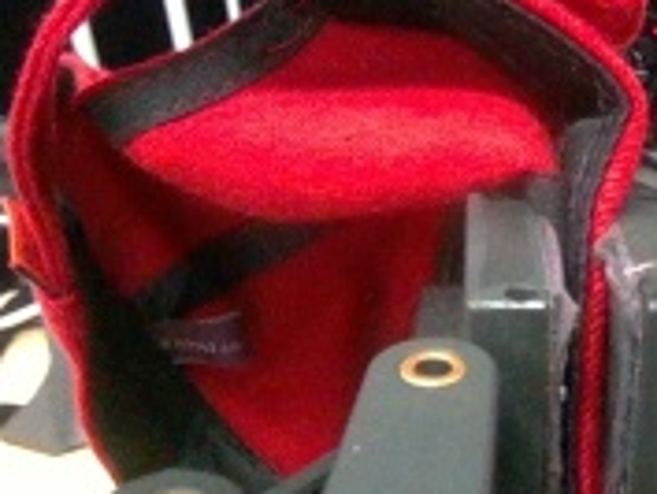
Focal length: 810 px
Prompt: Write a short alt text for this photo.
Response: Dark gripper parts reach toward an open red fabric item with black trim inside.

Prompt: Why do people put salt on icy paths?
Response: To melt the ice

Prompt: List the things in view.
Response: Red fabric item, black trim, small label, dark gripper parts

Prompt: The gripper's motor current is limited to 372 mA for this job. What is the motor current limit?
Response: The motor current limit is 372 mA.

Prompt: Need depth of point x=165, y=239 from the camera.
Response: Approximately 171 millimeters.

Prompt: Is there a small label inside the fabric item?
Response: Yes, there is.

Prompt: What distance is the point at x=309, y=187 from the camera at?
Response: It's 130 millimeters away.

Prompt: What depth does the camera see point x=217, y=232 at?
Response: Depth: 171 millimeters.

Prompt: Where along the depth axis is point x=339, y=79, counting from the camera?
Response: It's about 139 millimeters away.

